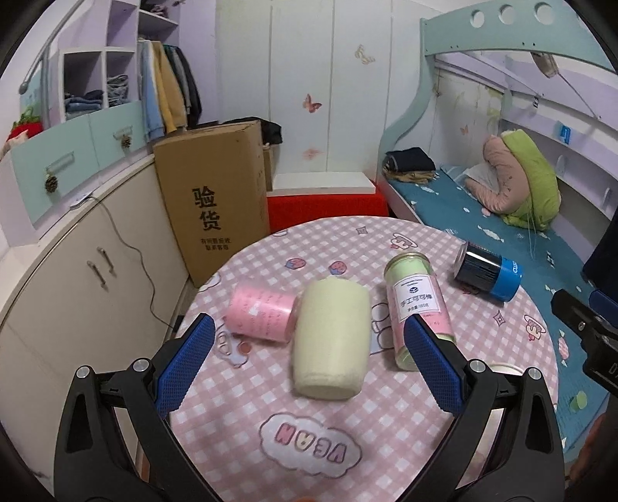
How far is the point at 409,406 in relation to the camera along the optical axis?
0.619ft

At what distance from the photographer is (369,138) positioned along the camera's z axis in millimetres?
1510

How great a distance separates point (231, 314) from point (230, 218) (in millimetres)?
853

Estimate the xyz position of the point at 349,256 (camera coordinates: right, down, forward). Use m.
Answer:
(0.065, 0.013, 0.386)

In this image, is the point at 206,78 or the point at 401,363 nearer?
the point at 401,363

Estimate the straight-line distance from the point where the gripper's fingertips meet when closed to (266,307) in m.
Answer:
0.12

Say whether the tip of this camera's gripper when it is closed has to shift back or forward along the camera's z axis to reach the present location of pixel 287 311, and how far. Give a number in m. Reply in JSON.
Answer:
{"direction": "forward", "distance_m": 0.104}

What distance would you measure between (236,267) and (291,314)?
0.559 feet

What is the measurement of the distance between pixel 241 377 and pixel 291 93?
1.56 metres

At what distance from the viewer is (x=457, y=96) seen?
4.128ft

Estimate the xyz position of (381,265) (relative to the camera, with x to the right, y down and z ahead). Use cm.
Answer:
(11.6, 2.8, 36.8)

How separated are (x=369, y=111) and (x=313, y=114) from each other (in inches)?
15.25

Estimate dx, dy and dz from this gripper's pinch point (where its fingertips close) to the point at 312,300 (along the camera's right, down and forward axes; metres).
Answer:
(0.003, 0.015, 0.095)

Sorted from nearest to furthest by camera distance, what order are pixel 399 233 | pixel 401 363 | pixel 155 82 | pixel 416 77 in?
pixel 401 363, pixel 399 233, pixel 155 82, pixel 416 77

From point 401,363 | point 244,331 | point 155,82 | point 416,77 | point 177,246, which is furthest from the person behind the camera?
point 416,77

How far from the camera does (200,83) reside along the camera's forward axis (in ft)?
3.62

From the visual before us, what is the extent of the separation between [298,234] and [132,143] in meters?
0.94

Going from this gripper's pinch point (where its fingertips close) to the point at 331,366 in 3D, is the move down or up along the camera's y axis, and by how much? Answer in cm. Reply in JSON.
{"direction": "down", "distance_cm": 6.0}

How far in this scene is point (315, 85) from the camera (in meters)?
1.27

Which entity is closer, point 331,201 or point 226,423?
point 226,423

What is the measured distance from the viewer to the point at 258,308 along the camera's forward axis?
235 mm

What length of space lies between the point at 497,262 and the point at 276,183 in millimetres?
1359

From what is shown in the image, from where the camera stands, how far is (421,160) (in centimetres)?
134.9

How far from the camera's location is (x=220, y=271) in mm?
361

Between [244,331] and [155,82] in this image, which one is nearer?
[244,331]

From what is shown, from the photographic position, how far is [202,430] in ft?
0.54

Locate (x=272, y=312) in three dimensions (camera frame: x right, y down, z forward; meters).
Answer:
(-0.037, 0.065, 0.234)
